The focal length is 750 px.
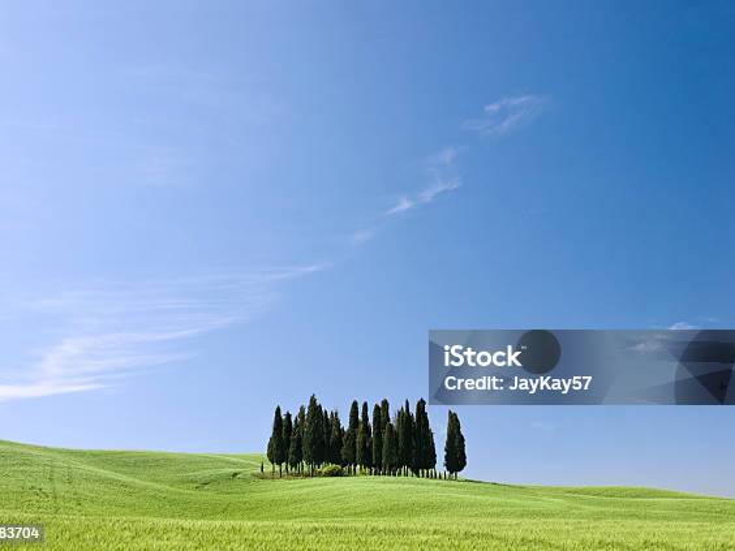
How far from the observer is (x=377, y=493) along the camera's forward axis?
59294 millimetres

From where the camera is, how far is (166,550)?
70.4ft

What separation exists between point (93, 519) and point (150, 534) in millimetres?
6906

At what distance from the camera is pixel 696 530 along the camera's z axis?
119 feet

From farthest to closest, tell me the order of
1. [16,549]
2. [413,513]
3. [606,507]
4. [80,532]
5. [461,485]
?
[461,485] → [606,507] → [413,513] → [80,532] → [16,549]

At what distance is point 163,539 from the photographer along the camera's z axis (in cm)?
2386

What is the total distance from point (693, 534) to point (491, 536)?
11.5 meters

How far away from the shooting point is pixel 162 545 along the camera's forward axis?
2248 cm

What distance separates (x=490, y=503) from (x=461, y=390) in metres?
17.5

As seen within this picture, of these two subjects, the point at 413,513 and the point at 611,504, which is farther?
the point at 611,504

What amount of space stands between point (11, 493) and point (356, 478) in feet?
114

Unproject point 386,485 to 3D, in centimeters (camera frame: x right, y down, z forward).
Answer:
(168, 1875, 6715)

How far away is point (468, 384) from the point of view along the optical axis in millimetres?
41800

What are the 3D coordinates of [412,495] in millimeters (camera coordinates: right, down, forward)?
(3444, 16897, 57675)

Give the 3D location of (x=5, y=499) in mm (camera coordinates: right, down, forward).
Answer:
(-25201, 15630, 52026)

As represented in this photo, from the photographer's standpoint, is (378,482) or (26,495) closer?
(26,495)

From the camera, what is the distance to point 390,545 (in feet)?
80.6

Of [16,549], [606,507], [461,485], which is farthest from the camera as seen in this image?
[461,485]

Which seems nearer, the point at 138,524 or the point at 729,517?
the point at 138,524

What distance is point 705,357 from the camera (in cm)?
4198

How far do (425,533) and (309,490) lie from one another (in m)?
39.5

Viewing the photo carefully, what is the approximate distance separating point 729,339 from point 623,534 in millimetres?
15756

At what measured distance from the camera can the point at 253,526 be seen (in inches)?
1146
